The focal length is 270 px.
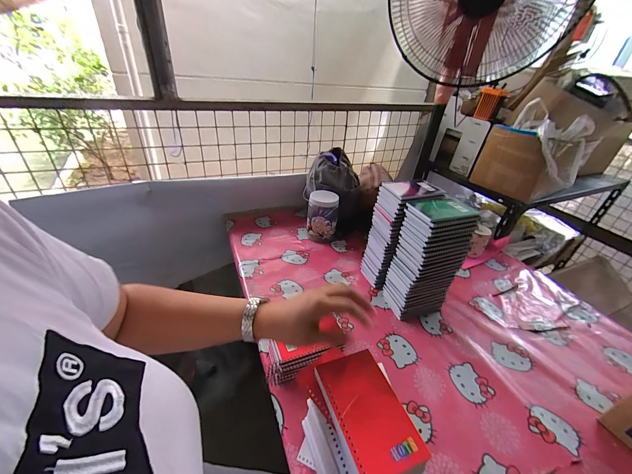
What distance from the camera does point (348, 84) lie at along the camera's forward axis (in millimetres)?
2361

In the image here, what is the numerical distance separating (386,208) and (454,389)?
40.9 centimetres

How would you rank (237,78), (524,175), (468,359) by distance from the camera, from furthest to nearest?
(237,78) → (524,175) → (468,359)

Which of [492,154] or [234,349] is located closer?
[492,154]

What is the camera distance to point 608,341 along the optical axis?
0.67 meters

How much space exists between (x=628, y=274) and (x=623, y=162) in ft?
1.73

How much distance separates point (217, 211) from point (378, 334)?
0.70 metres

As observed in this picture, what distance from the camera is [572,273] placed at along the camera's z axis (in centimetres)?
126.7

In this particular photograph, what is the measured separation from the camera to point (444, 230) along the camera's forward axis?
21.81 inches

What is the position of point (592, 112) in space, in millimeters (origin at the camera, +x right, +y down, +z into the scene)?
(850, -383, 835)

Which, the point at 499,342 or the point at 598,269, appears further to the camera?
the point at 598,269

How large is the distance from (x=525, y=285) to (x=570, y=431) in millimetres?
430

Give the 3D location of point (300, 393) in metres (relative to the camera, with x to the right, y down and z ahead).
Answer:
(-0.030, 0.296, 0.514)

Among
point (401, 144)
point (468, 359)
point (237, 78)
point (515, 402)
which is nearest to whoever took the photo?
point (515, 402)

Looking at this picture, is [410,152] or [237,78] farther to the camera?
[237,78]

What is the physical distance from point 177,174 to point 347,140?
2.151 feet

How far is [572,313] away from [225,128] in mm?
1150

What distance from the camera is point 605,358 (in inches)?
24.61

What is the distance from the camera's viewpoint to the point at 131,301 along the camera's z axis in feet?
1.17

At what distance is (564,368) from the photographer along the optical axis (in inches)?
23.48

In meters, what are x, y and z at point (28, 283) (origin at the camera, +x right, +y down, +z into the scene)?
(-0.203, 0.033, 0.193)

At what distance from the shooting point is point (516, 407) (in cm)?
52.2

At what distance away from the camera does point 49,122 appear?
2.276ft
